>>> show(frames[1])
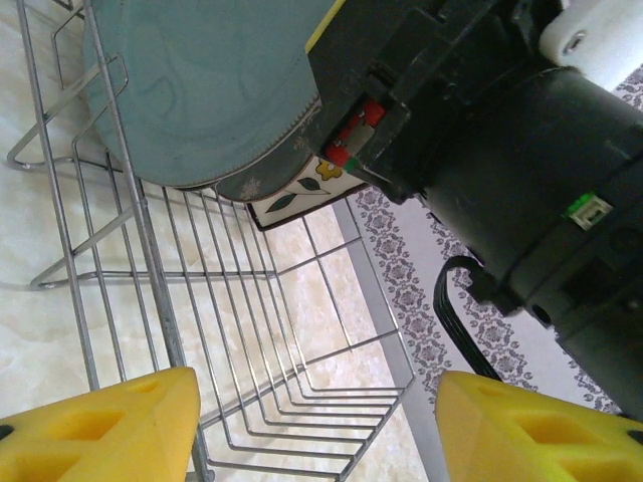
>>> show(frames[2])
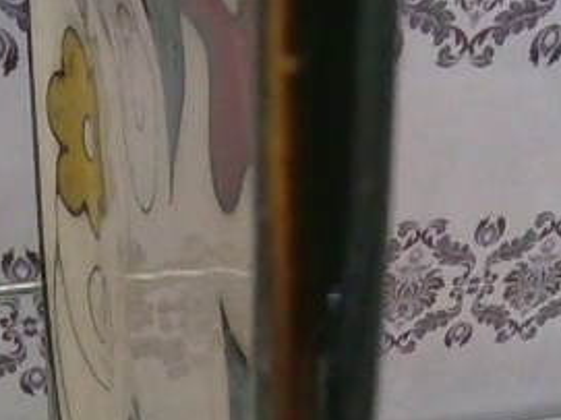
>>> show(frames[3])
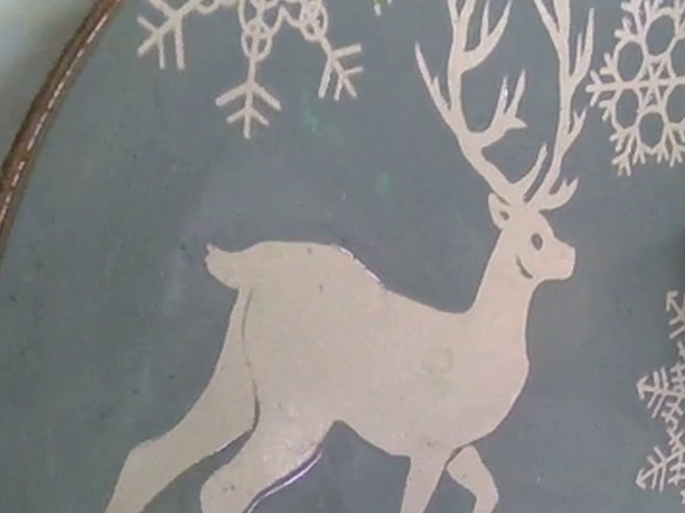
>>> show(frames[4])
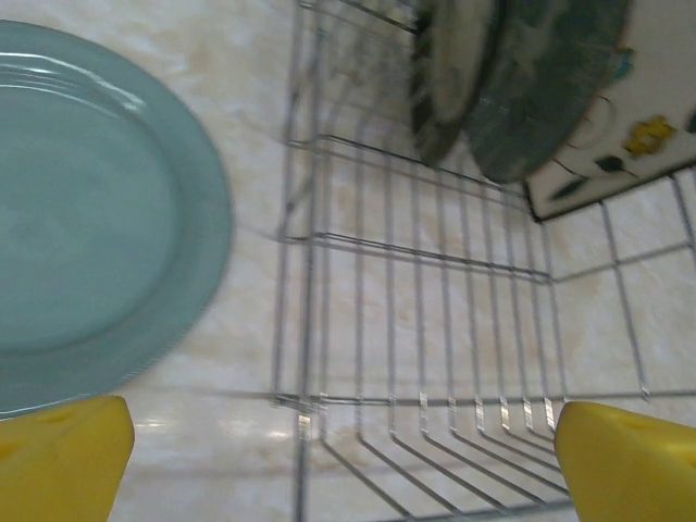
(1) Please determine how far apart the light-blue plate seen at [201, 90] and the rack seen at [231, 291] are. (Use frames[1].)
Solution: 213mm
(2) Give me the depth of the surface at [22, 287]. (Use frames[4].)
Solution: 225mm
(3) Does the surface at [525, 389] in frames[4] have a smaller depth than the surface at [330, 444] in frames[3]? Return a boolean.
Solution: false
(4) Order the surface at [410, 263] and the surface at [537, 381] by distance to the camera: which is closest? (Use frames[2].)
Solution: the surface at [410, 263]
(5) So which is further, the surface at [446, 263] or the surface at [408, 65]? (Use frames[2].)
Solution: the surface at [446, 263]
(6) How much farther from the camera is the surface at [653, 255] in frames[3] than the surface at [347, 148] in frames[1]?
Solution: 73mm
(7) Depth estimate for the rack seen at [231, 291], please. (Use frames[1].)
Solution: 406mm
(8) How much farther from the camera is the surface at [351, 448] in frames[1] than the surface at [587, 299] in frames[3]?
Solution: 330mm
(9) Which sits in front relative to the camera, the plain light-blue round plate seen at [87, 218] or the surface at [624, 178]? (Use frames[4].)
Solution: the plain light-blue round plate seen at [87, 218]
